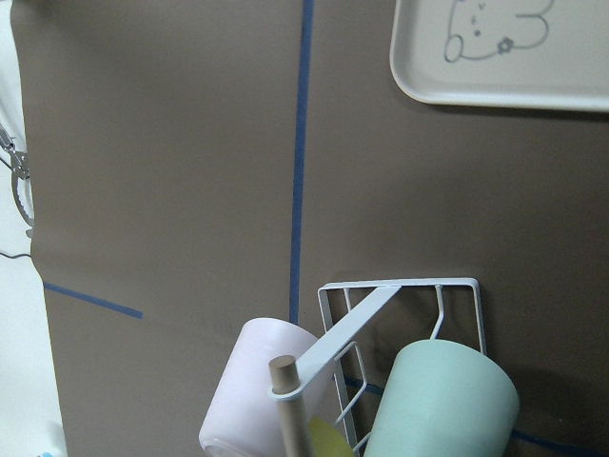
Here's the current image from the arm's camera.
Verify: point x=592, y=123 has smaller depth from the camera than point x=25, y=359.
yes
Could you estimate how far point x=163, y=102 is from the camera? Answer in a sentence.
I'd estimate 44.6 cm.
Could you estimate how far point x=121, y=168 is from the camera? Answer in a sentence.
Point x=121, y=168 sits about 49.3 cm away.
